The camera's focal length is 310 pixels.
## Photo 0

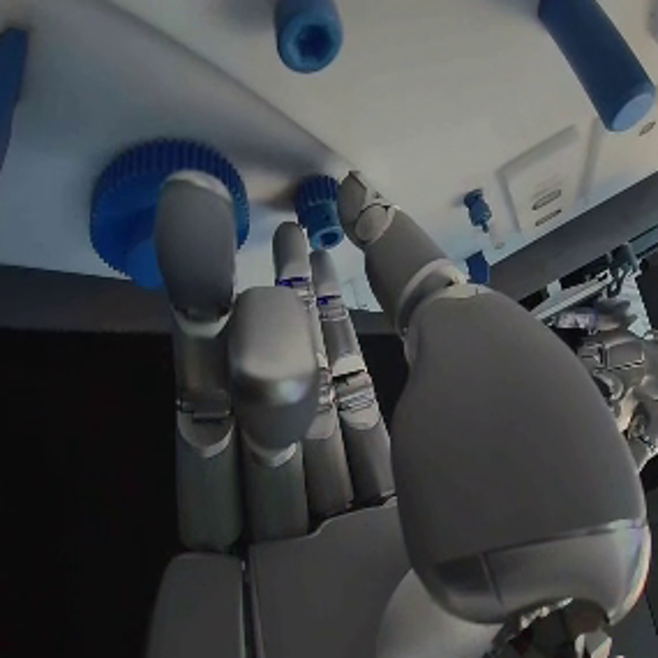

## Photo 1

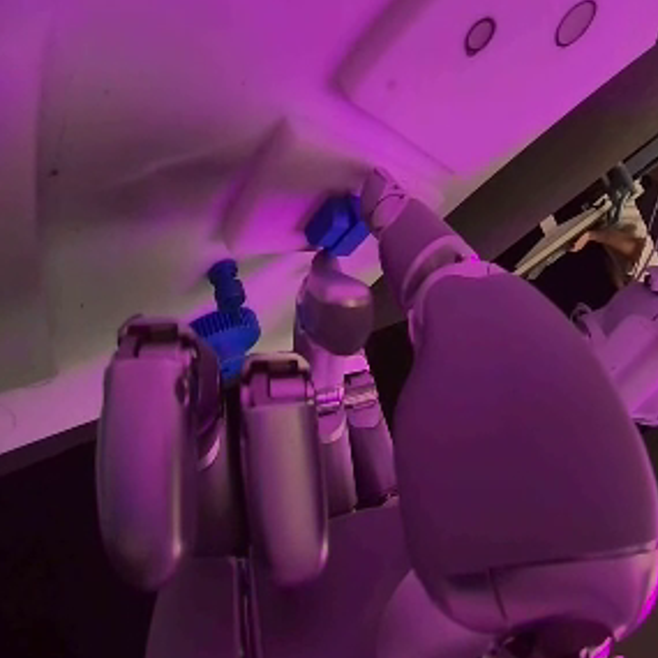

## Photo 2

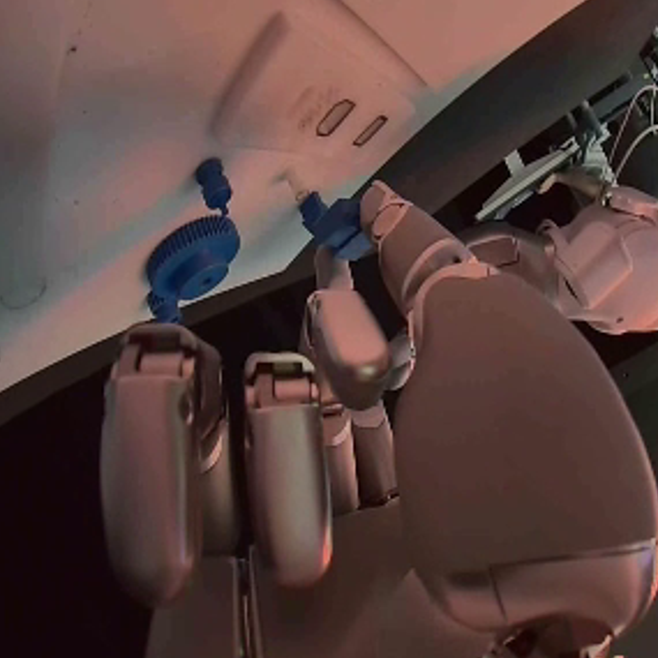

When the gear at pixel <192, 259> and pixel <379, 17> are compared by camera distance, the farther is the gear at pixel <192, 259>.
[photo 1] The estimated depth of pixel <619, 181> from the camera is 0.732 m.
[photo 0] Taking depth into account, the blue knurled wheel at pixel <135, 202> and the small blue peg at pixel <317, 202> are 0.068 m apart.
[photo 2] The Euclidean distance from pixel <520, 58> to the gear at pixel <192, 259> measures 0.269 m.
